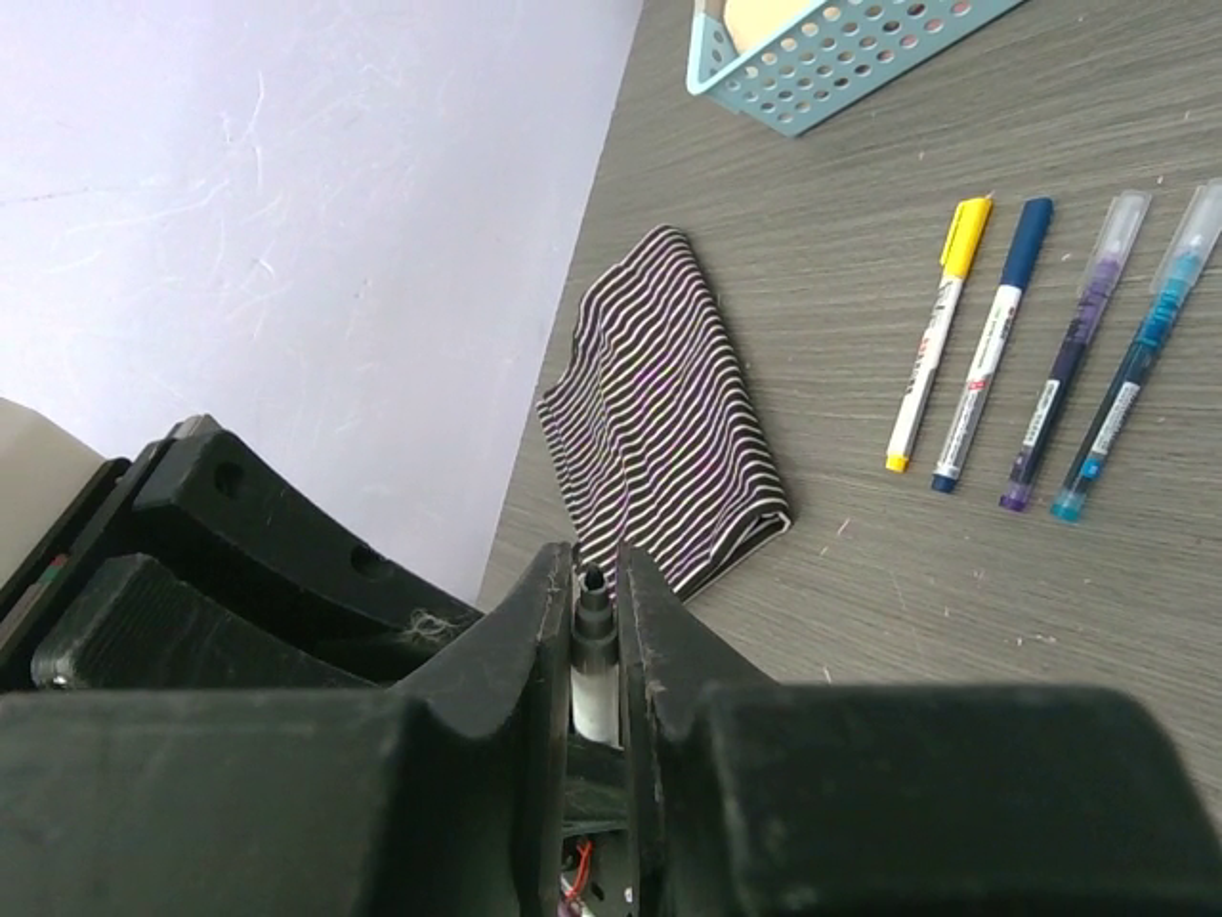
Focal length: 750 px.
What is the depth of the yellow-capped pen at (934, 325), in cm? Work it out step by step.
Physical size: about 14.0 cm
Edge pixels: (888, 469), (977, 197)
Apparent size = sqrt((977 - 888)^2 + (469 - 197)^2) = 286 px
Distance from the camera = focal length * physical size / apparent size = 750 * 14.0 / 286 = 36.7 cm
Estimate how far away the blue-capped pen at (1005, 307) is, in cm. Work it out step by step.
Physical size: about 14.1 cm
Edge pixels: (944, 491), (1042, 197)
Apparent size = sqrt((1042 - 944)^2 + (491 - 197)^2) = 310 px
Distance from the camera = focal length * physical size / apparent size = 750 * 14.1 / 310 = 34.1 cm
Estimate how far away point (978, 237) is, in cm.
36.8
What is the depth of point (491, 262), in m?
0.751
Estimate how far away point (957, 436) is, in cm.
34.7
